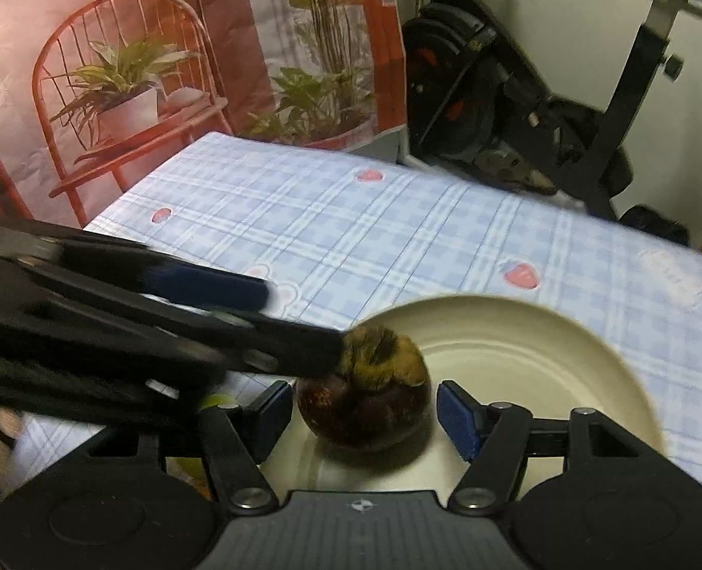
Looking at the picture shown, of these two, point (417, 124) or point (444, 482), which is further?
point (417, 124)

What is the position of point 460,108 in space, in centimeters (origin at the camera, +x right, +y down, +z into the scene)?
(31.1, -51.0, 98.6)

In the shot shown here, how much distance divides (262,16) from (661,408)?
944 millimetres

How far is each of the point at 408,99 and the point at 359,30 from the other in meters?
0.342

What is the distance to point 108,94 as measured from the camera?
61.1cm

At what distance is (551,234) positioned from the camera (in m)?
0.265

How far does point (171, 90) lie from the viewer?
691mm

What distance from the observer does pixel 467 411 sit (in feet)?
0.350

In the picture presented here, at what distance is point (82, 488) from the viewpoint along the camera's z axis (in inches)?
1.84

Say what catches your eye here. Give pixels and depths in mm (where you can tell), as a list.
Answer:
- plant-print screen (160,85): 669 mm
- cream plate (543,360): 178 mm
- blue checked tablecloth (365,233): 292 mm
- yellow-green fruit (213,401)
- dark purple mangosteen (362,407): 131 mm

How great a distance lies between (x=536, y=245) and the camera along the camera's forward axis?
25.9 centimetres

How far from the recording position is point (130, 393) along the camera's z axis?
0.076 m

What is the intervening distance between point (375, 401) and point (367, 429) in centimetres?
1.2

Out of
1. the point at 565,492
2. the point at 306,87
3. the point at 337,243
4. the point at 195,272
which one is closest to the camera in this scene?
the point at 565,492

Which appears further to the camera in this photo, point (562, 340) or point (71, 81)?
point (71, 81)

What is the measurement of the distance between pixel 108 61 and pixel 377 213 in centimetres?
71.1

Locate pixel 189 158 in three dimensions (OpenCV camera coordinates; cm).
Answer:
(-21.7, -17.2, 46.3)

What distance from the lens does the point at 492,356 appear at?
0.627 ft
